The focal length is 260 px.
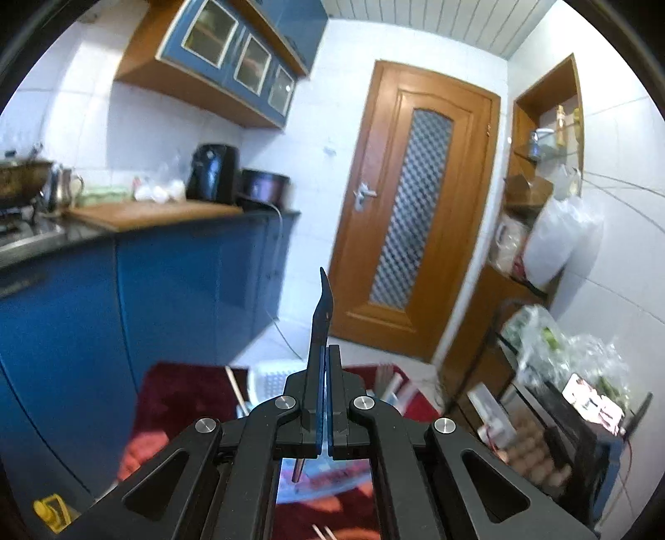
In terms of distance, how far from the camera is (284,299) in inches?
70.55

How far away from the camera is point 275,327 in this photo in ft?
5.695

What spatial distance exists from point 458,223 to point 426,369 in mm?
986

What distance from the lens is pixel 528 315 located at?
430mm

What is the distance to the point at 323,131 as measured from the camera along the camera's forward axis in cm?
141.9

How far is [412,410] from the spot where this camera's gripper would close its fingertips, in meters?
0.438

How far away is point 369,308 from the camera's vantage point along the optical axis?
5.432 feet

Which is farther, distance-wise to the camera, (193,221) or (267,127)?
(267,127)

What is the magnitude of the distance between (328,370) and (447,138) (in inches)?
65.22

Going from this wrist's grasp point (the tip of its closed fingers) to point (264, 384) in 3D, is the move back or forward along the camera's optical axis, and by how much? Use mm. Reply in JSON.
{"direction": "forward", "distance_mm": 265}

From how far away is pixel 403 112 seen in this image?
4.133 feet

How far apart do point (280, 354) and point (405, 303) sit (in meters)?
0.852

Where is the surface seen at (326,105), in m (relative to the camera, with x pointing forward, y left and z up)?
(1.361, 0.007, 1.148)

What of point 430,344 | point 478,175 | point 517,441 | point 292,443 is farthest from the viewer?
point 430,344

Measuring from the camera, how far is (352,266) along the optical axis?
1.599 m

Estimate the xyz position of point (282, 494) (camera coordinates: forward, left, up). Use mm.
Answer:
(233, 56, -257)

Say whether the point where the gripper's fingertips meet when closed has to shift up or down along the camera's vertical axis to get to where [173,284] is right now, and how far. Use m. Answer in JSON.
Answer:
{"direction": "up", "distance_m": 0.035}

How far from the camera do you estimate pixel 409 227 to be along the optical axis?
58.06 inches

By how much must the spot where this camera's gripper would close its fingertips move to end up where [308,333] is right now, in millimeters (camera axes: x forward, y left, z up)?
(1633, 132, -308)

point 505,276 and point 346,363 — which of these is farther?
point 346,363

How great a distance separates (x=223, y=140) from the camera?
1335 mm

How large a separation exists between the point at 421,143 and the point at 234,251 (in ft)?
4.022

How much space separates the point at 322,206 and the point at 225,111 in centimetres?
84.5

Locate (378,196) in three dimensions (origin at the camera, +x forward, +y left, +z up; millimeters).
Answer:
(1447, -305, 522)

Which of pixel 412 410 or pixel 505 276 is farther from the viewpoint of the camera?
pixel 505 276

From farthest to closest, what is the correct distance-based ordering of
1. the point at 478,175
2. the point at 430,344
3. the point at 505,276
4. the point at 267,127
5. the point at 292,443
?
the point at 430,344
the point at 267,127
the point at 478,175
the point at 505,276
the point at 292,443

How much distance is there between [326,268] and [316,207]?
1.295 ft
